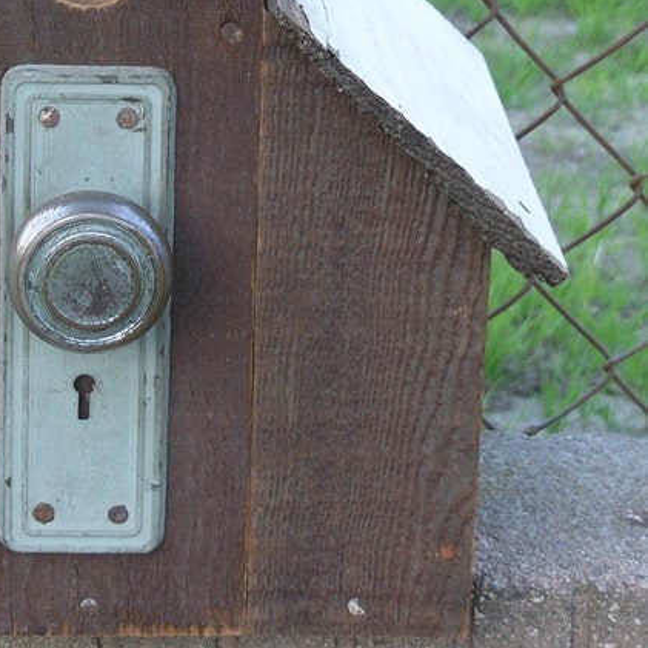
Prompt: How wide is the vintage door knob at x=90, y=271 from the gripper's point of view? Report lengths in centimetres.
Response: Roughly 5.6cm

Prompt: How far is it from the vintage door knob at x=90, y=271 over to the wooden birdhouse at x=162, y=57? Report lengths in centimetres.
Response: Roughly 8.0cm

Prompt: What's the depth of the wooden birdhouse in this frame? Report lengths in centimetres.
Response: Roughly 95.8cm

